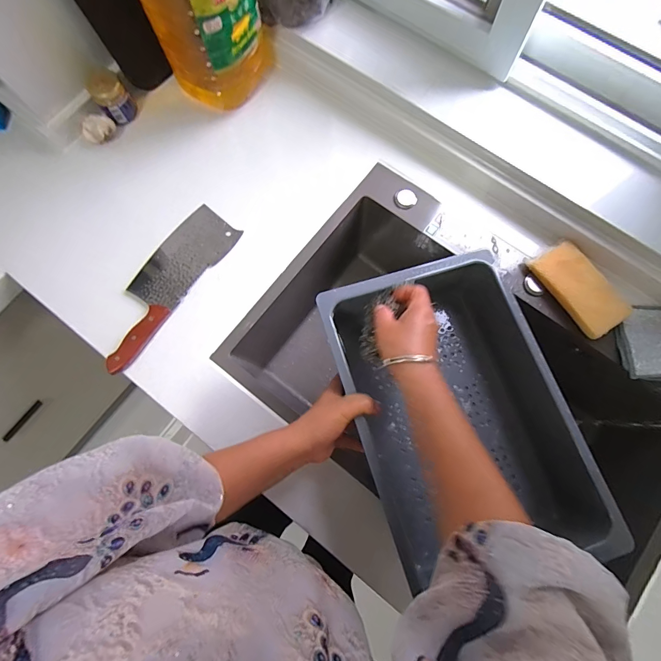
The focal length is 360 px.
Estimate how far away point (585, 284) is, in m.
0.56
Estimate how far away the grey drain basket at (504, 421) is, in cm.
47.4
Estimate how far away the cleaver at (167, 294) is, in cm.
58.8
